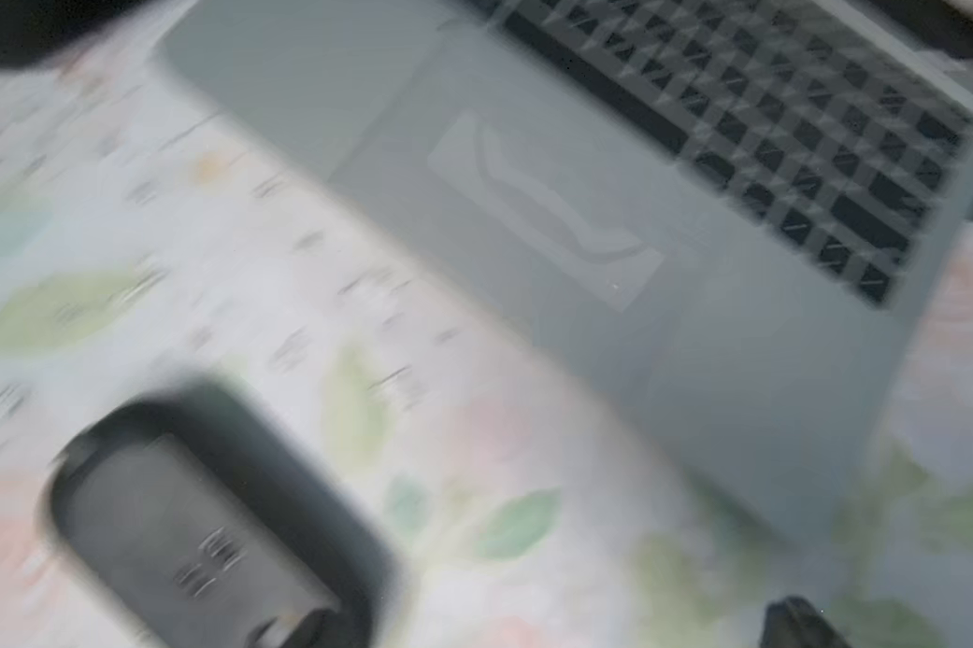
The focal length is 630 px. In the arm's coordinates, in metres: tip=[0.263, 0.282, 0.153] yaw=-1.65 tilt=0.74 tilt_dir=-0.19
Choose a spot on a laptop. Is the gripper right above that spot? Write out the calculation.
Laptop: pixel (653, 103)
Spot straight below the gripper: (500, 523)
Gap right in the picture ≈ 0.061 m
Gap up in the picture ≈ 0.159 m
Picture right, in the arm's axes = (cos(yaw), sin(yaw)) = (cos(-1.65), sin(-1.65)) = (-0.079, -0.997)
Picture up, in the arm's axes = (-sin(yaw), cos(yaw)) = (0.997, -0.079)
Move = gap right × picture right + gap up × picture up = 0.061 × (-0.079, -0.997) + 0.159 × (0.997, -0.079) = (0.154, -0.073) m
Target = tip + move = (0.263, 0.282) + (0.154, -0.073) = (0.417, 0.209) m
Distance to move = √(0.154² + (-0.073)²) = 0.170 m
Lined up (within 0.02 m)? 0.170 ≥ 0.02, so no
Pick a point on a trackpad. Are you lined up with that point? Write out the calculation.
Trackpad: pixel (497, 169)
Spot straight below the gripper: (500, 523)
Gap right in the picture ≈ -0.005 m
Gap up in the picture ≈ 0.127 m
Picture right, in the arm's axes = (cos(yaw), sin(yaw)) = (cos(-1.65), sin(-1.65)) = (-0.079, -0.997)
Picture up, in the arm's axes = (-sin(yaw), cos(yaw)) = (0.997, -0.079)
Move = gap right × picture right + gap up × picture up = -0.005 × (-0.079, -0.997) + 0.127 × (0.997, -0.079) = (0.127, -0.005) m
Target = tip + move = (0.263, 0.282) + (0.127, -0.005) = (0.390, 0.277) m
Distance to move = √(0.127² + (-0.005)²) = 0.127 m
Lined up (within 0.02 m)? 0.127 ≥ 0.02, so no
